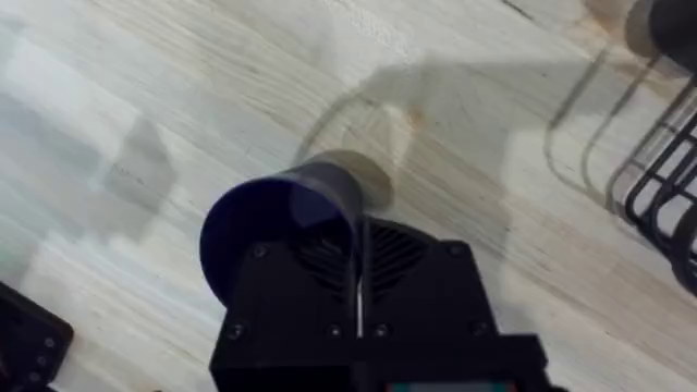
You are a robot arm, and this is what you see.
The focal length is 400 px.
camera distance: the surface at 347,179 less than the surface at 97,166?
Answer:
Yes
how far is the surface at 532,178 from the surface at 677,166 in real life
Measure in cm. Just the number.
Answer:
7.5
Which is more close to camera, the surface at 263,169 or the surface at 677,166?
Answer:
surface at 677,166
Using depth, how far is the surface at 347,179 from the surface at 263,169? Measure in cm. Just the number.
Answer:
8.5
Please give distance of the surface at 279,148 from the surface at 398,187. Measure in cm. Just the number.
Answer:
8.6
